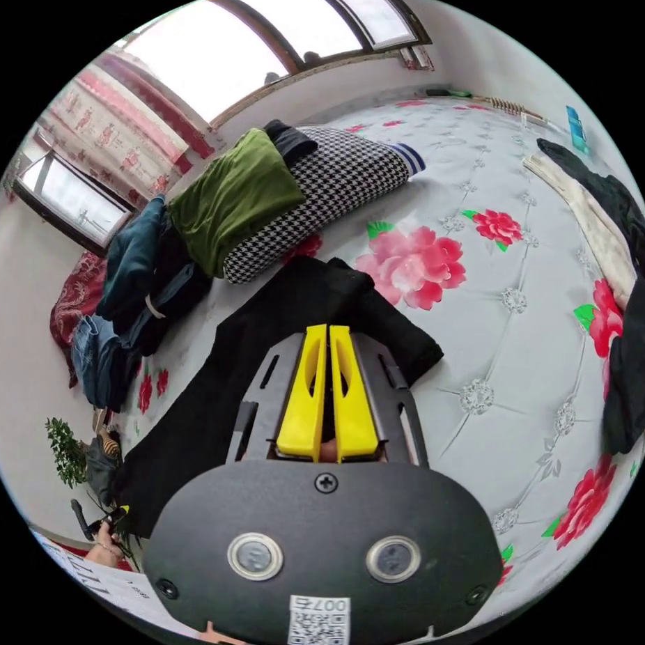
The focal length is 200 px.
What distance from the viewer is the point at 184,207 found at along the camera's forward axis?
1.141 feet

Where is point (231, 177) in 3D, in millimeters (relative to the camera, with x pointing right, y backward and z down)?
(-175, -300, -284)

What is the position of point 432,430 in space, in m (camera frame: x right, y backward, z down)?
(0.120, -0.174, 0.115)

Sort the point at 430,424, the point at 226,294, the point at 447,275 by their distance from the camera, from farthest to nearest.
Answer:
the point at 226,294, the point at 447,275, the point at 430,424

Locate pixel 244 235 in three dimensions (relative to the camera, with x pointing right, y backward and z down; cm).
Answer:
(-14.1, -32.0, -15.8)

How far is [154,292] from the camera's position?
41.9 cm

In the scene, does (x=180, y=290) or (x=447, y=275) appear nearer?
(x=447, y=275)

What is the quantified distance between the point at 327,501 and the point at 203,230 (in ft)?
1.534

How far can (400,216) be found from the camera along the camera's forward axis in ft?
1.038

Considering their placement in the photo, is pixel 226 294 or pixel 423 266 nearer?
pixel 423 266

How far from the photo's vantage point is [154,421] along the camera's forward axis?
425 mm

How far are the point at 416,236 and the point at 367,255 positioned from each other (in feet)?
0.290

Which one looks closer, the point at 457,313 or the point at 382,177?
the point at 457,313

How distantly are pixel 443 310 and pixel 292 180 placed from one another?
0.311 m

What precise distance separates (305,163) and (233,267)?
239 mm

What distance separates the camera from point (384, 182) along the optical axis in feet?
1.032

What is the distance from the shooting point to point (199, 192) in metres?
0.344

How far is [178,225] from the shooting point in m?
0.363

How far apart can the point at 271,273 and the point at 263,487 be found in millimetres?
397

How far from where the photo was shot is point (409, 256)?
0.275 metres

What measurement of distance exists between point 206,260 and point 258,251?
0.144 metres

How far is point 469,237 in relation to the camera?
244 millimetres

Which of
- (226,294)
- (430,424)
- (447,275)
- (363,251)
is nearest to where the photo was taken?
(430,424)
